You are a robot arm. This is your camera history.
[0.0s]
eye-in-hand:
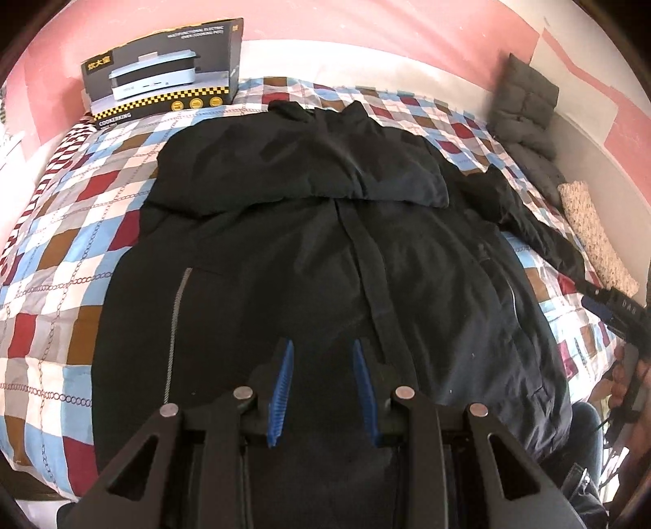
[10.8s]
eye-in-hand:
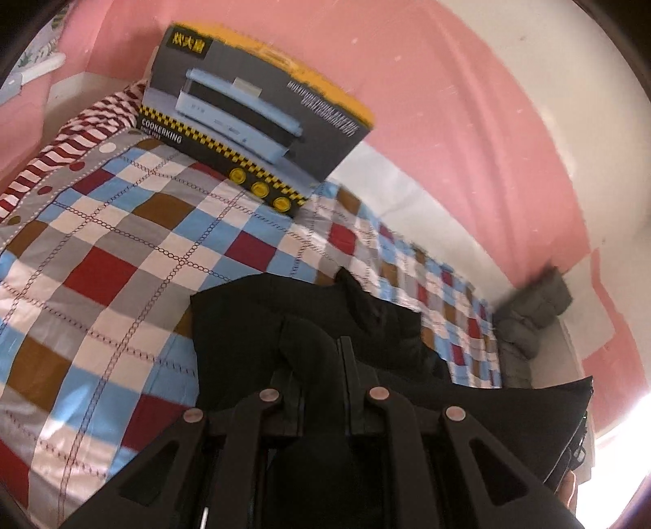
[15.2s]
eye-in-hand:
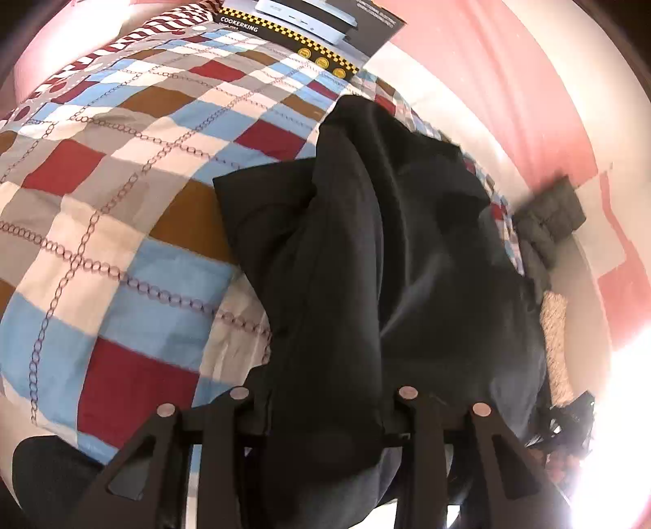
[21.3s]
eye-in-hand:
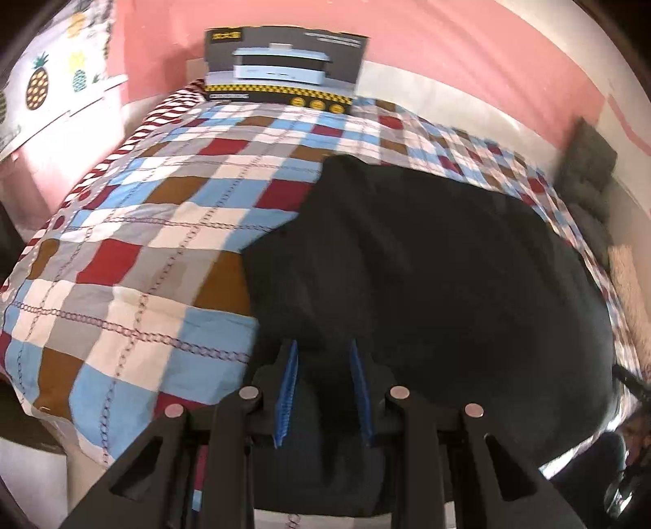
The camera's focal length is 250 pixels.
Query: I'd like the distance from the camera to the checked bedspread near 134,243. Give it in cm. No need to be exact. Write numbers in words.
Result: twenty-one centimetres
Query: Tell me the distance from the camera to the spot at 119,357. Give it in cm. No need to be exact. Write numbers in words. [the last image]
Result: fourteen centimetres
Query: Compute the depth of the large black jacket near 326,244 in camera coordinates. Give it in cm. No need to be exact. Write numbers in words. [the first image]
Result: twenty-four centimetres
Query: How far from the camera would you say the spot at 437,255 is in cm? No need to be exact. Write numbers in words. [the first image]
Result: twenty-five centimetres
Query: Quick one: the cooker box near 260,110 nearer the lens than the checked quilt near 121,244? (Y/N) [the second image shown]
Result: N
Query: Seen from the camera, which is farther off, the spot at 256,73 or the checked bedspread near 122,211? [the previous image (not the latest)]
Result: the spot at 256,73
